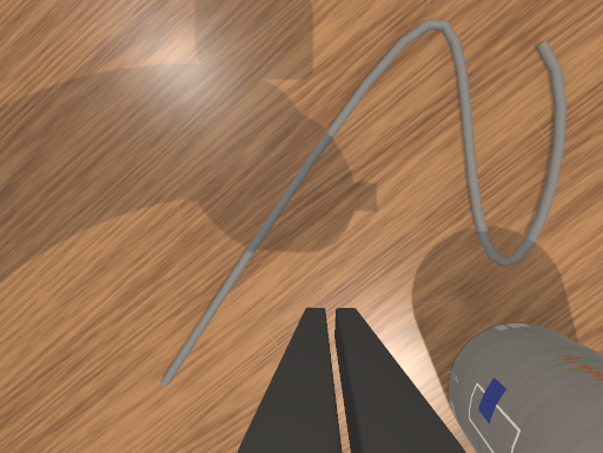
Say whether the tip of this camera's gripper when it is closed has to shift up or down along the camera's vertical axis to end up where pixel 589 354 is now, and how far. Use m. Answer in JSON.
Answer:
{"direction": "down", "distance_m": 0.018}

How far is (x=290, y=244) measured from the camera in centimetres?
19.3

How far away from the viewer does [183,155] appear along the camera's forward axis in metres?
0.200

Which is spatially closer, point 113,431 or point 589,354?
point 589,354

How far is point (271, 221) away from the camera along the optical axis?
18.9 centimetres

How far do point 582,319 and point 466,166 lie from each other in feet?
0.336

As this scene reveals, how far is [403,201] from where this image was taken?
0.186 metres

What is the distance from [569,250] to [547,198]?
3.2 centimetres

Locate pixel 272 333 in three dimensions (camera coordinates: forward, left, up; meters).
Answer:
(0.193, 0.017, -0.064)

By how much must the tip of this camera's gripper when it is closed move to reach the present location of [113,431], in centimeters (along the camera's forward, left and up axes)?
(9.0, 12.8, -9.5)

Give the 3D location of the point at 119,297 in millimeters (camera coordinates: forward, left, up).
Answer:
(204, 115, -45)

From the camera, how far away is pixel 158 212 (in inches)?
7.95

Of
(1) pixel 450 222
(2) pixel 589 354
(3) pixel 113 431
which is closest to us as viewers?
(2) pixel 589 354

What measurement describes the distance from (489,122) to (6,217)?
305 mm

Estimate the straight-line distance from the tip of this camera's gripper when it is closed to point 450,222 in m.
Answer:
0.108

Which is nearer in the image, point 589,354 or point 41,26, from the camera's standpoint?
point 589,354

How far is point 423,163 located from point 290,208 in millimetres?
81

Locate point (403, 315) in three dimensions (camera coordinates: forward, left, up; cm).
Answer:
(18.5, -5.8, -5.1)

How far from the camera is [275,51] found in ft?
0.639

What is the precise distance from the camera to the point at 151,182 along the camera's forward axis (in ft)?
0.665

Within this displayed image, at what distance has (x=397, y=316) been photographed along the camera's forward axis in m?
0.185

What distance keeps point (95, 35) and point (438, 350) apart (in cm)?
28.5

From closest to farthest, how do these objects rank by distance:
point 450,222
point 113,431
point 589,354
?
point 589,354, point 450,222, point 113,431

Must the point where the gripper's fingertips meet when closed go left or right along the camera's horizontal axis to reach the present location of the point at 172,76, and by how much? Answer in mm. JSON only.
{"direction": "left", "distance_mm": 90}

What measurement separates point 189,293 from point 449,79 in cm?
19.7

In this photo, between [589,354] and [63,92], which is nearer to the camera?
[589,354]

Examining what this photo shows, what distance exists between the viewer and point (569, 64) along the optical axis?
6.96 inches
